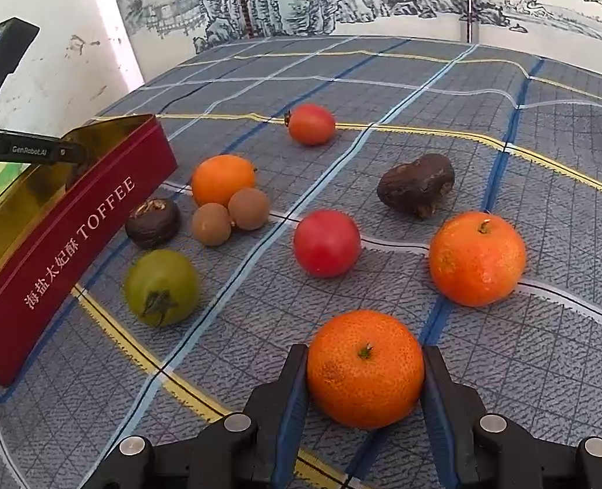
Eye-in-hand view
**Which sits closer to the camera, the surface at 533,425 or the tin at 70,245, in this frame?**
The surface at 533,425.

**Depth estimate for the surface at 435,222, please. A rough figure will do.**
Roughly 180 mm.

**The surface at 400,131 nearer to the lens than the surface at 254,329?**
No.

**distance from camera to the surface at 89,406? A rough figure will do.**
Roughly 145 mm.

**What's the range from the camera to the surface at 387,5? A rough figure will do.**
Roughly 569 mm.

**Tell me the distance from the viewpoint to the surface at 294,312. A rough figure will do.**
Roughly 160 mm.

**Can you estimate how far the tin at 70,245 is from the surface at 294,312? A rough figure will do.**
Roughly 167 mm.

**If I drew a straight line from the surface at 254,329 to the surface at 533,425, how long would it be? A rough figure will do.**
Roughly 123 mm.

